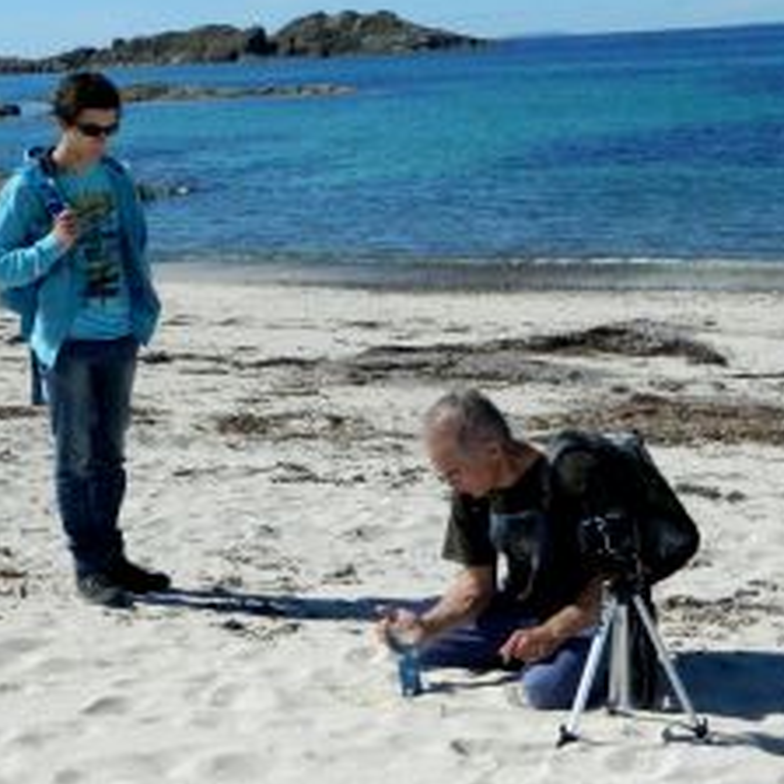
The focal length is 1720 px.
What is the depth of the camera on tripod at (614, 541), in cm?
529.7
